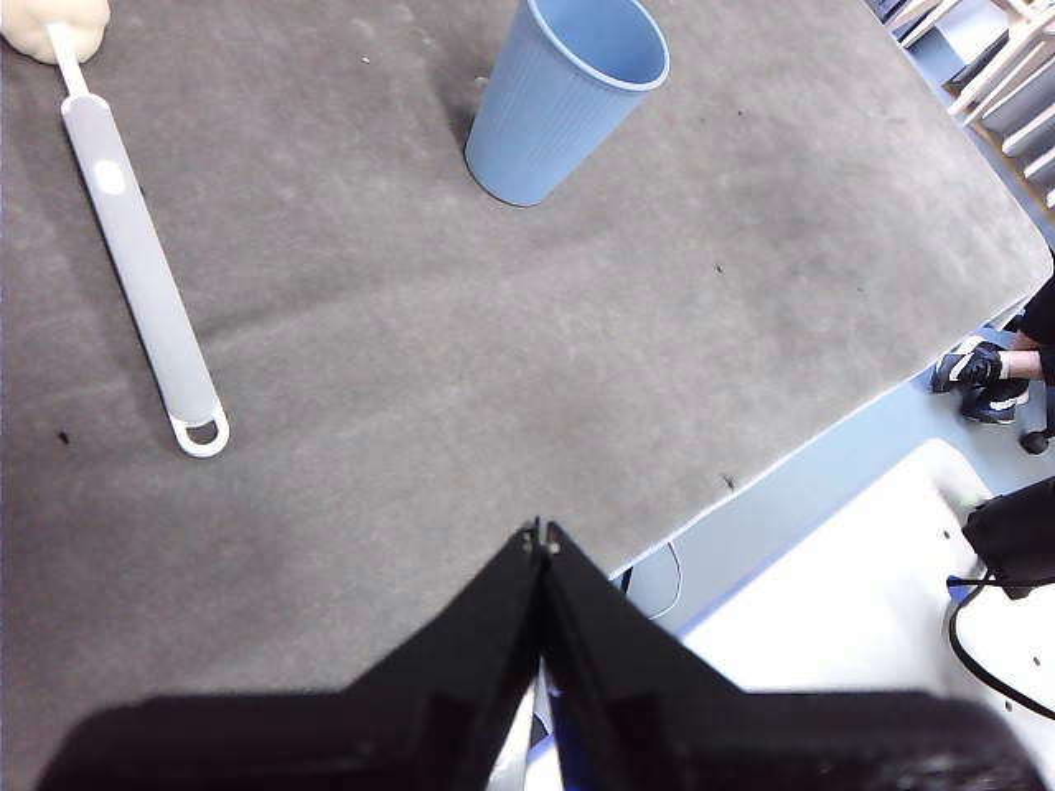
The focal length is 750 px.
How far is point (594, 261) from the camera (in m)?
0.456
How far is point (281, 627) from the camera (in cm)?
28.2
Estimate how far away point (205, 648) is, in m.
0.267
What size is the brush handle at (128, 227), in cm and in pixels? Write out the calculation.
Actual span ≈ 16.3 cm
Edge pixels: (81, 96), (211, 454)
Span in pixels = √((211 - 81)² + (454 - 96)²) = 381 px
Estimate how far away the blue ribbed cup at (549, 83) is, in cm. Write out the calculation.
Actual span ≈ 6.5 cm
Edge pixels: (507, 40), (604, 139)
Span in pixels = √((604 - 507)² + (139 - 40)²) = 139 px
Distance = focal length × actual span / span in pixels = 750 × 6.5 / 139 = 35.1 cm
